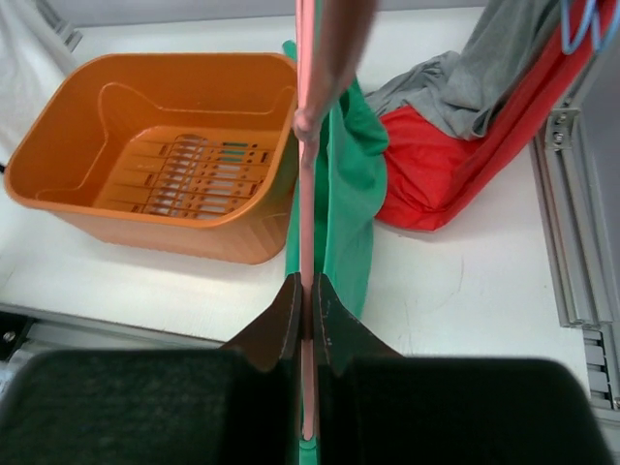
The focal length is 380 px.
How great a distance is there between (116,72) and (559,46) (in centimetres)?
60.6

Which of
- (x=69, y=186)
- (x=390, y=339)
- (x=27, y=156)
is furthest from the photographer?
(x=69, y=186)

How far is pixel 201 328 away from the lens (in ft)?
1.734

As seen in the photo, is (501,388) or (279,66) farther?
(279,66)

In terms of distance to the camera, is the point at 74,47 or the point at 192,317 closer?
the point at 192,317

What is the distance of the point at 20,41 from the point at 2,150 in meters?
0.191

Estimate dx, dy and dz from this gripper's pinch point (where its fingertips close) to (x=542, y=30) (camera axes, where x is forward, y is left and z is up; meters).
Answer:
(0.183, -0.207, 0.201)

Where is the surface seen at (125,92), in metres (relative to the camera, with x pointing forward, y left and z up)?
(0.632, 0.313, 0.244)

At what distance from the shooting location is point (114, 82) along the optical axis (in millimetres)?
615

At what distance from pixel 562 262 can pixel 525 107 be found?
0.710ft

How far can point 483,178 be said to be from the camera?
16.31 inches

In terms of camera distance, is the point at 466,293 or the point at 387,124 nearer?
the point at 466,293

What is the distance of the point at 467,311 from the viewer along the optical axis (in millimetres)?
480

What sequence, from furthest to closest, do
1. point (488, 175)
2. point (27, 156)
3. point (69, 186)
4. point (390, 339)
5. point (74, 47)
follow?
point (74, 47)
point (69, 186)
point (27, 156)
point (390, 339)
point (488, 175)

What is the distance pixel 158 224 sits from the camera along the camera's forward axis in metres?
0.428

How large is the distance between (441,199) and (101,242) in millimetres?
545

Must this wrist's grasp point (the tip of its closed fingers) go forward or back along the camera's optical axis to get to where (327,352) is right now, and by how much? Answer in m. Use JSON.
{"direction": "back", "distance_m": 0.075}

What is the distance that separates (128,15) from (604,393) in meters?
1.179

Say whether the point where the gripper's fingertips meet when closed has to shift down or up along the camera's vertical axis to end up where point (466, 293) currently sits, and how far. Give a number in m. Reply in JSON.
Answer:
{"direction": "down", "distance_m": 0.055}

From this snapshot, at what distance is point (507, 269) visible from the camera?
1.624 feet

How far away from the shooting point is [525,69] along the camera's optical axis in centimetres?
36.9

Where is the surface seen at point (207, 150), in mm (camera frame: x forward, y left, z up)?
(657, 180, 151)

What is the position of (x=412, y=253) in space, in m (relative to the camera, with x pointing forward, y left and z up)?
(0.527, -0.141, -0.022)

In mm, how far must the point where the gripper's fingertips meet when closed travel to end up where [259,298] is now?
398

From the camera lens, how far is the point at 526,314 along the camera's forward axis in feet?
1.529

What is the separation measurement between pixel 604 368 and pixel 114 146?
79.1 centimetres

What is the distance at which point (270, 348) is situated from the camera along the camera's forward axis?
7.9 centimetres
